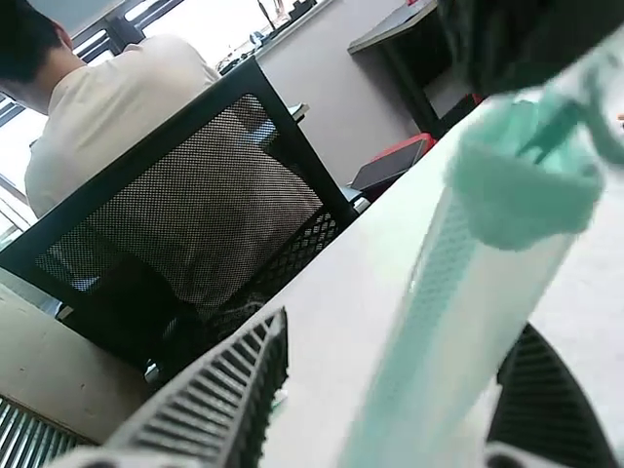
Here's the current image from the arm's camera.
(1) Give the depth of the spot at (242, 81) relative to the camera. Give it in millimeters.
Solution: ~676 millimeters
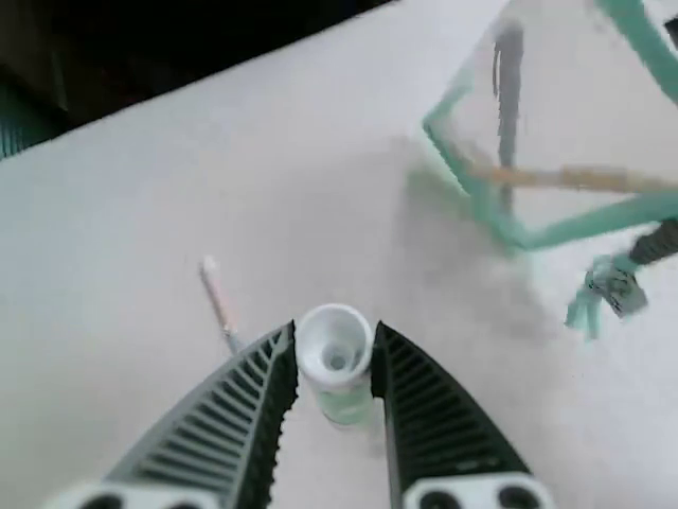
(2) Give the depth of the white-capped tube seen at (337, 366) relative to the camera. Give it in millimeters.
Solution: ~133 millimeters
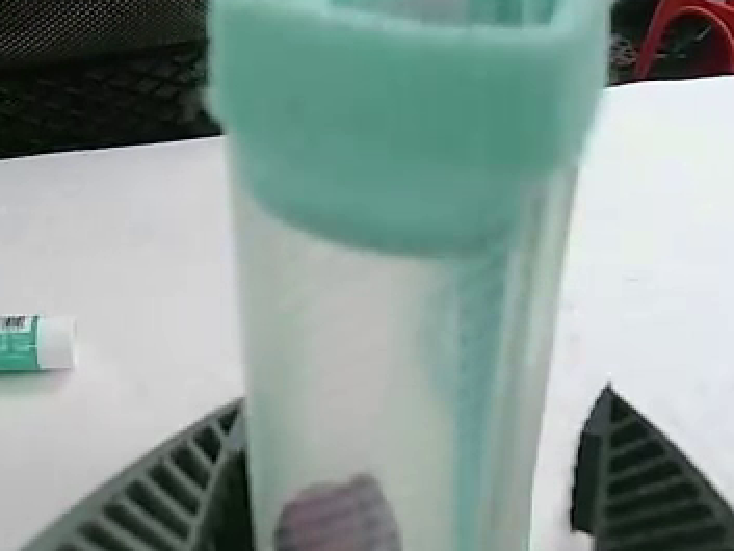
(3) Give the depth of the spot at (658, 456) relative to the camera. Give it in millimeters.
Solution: ~117 millimeters
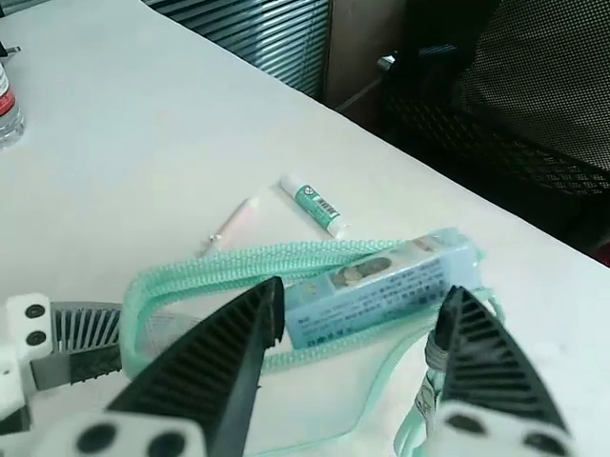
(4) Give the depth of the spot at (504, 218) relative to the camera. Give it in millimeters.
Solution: ~426 millimeters
